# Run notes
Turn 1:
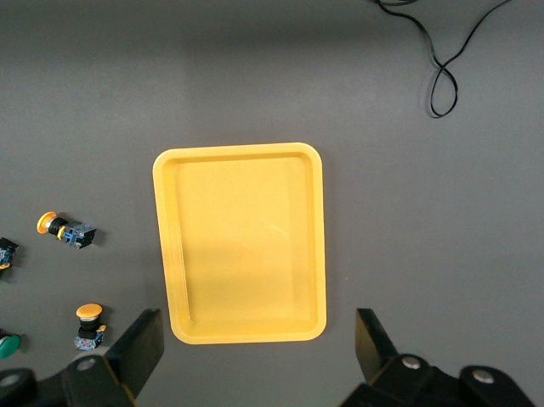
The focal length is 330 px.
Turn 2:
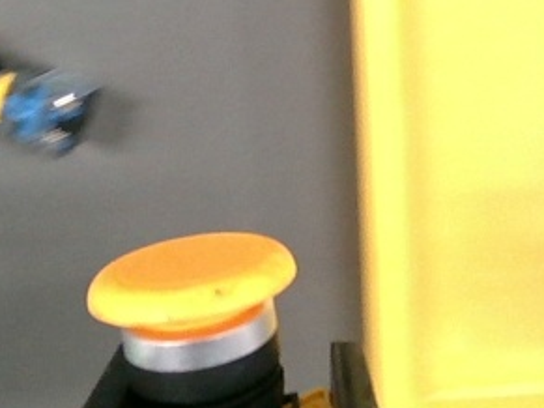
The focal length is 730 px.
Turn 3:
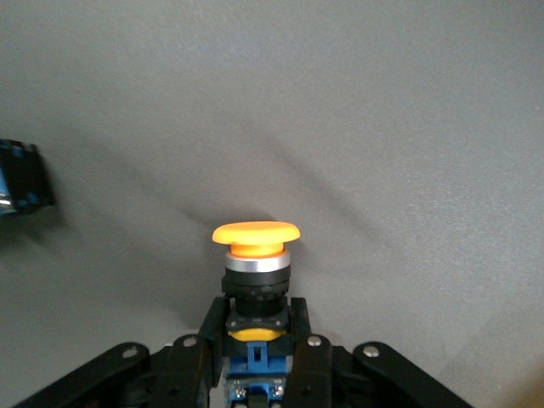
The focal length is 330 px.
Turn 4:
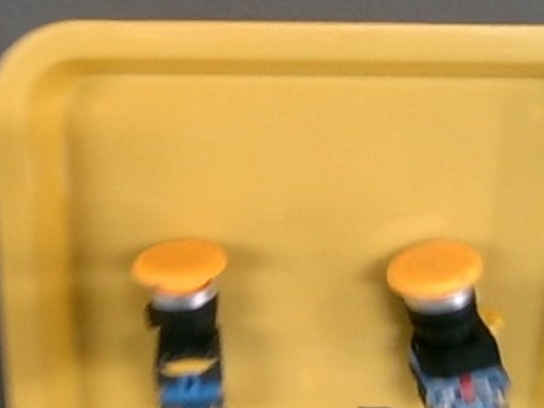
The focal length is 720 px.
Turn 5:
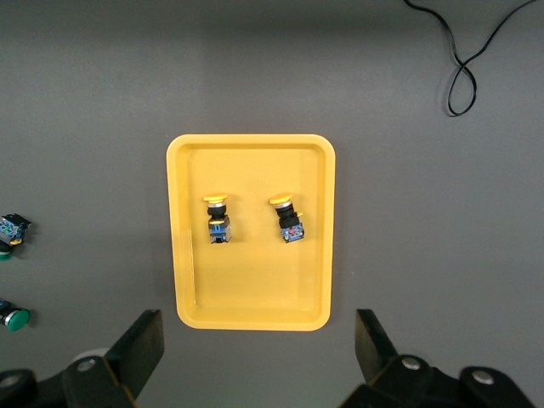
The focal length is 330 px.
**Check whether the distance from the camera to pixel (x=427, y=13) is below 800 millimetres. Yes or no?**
yes

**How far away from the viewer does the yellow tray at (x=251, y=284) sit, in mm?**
586

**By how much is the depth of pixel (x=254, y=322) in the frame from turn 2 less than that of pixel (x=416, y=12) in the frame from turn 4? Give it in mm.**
167

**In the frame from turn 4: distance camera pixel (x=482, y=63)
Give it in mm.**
285

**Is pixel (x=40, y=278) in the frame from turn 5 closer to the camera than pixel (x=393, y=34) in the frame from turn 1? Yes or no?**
no

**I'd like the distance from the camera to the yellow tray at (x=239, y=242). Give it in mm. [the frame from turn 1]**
560

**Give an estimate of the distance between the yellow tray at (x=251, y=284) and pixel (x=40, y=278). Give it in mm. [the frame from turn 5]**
394

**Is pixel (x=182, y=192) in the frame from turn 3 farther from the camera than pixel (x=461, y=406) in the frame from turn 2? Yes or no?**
no

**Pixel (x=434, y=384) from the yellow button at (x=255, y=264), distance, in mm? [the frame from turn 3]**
75

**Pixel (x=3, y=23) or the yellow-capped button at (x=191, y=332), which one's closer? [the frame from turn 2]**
yellow-capped button at (x=191, y=332)

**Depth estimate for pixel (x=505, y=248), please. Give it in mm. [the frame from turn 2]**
379

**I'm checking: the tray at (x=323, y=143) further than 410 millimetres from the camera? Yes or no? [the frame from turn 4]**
no

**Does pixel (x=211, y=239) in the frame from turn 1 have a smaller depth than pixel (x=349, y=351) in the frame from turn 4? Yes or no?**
no

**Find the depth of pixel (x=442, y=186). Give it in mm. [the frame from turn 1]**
535

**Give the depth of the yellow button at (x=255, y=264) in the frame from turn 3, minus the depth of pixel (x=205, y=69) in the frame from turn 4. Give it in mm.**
-148

